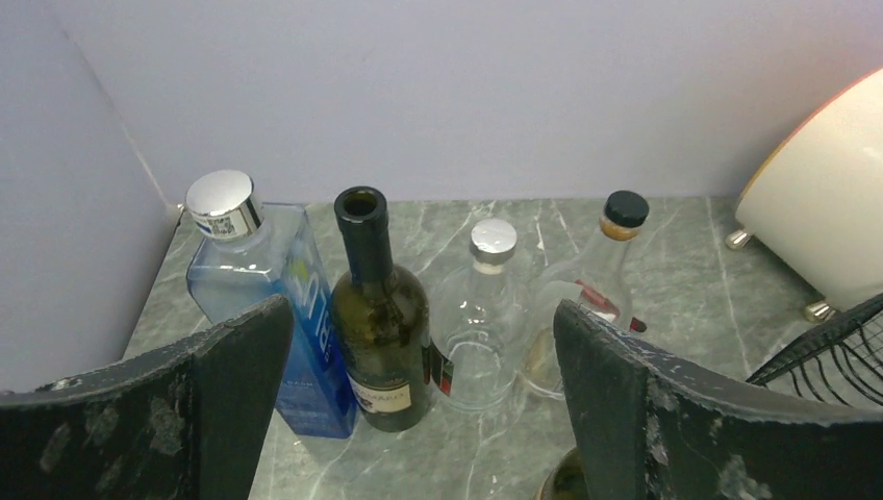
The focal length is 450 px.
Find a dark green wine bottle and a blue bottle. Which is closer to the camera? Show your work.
Dark green wine bottle: at (378, 296), depth: about 30.4 cm
Blue bottle: at (255, 259), depth: about 24.3 cm
Depths: 24.3 < 30.4
Closer to the camera: blue bottle
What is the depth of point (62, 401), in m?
0.061
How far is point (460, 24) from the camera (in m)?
0.485
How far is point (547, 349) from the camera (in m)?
0.434
